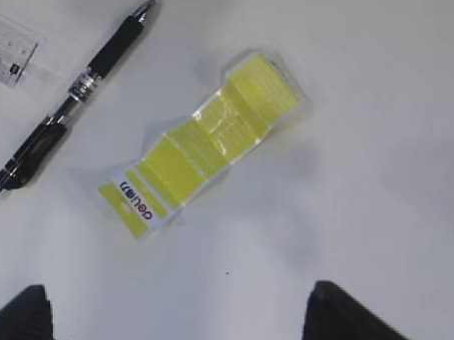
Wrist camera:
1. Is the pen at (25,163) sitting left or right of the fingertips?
left
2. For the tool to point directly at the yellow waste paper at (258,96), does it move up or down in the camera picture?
up
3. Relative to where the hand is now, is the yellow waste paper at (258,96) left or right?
right
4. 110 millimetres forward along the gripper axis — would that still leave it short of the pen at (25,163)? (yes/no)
yes
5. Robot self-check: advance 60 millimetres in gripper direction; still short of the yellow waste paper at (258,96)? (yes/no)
yes
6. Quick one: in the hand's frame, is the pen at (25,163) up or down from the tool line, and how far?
27 millimetres down
